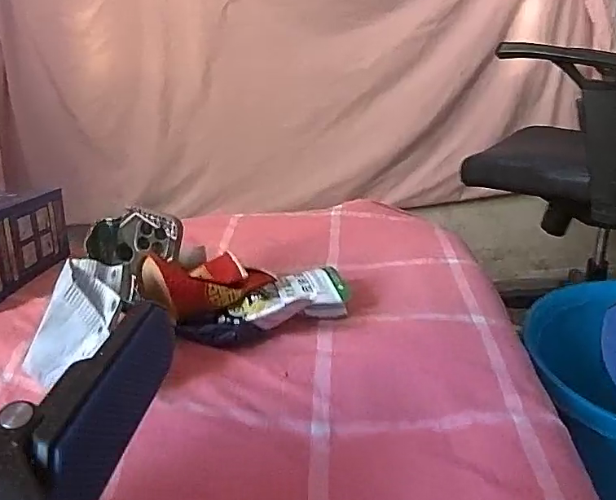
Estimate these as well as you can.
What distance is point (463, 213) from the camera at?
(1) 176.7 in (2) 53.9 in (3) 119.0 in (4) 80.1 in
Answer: 2
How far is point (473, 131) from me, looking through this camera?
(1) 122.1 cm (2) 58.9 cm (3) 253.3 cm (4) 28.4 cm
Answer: 1
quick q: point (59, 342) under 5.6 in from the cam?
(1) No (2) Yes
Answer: 1
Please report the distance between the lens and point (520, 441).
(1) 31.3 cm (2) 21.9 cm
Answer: 2
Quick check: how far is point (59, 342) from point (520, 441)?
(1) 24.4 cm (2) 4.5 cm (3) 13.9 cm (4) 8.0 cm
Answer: 1
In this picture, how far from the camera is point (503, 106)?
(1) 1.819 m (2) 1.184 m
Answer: 2
